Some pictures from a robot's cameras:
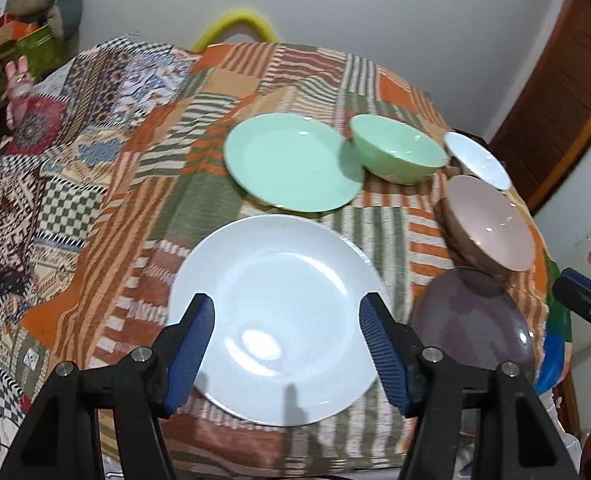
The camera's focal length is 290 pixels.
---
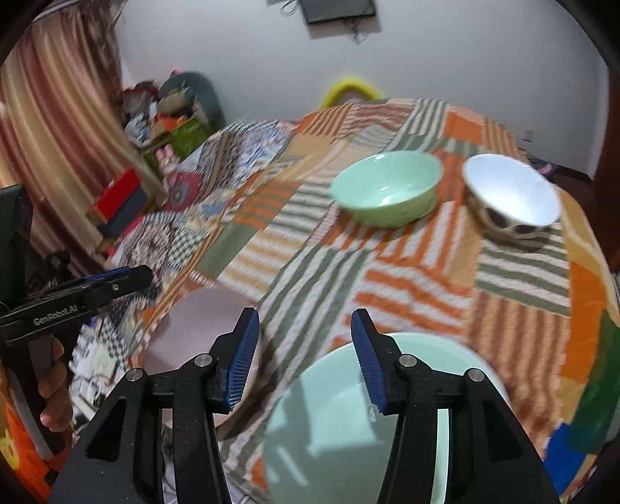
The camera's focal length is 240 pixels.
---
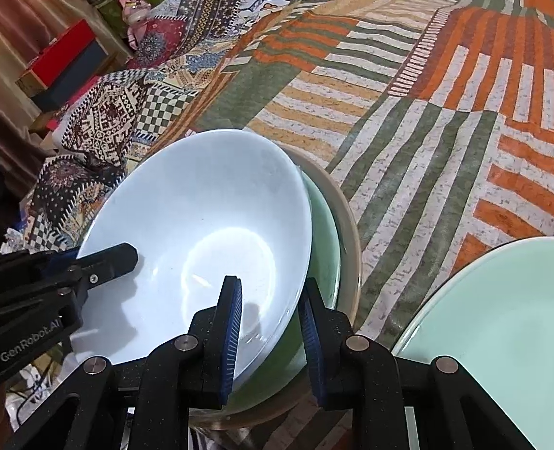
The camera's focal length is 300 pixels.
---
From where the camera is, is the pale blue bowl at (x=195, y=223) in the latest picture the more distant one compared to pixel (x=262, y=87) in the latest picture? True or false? False
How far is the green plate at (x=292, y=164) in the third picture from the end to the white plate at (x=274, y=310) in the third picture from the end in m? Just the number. 0.201
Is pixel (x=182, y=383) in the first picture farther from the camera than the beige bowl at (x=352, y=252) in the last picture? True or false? False
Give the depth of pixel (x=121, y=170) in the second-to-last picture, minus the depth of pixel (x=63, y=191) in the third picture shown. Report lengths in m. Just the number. 0.766
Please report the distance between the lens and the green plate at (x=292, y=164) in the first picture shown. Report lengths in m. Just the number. 0.366
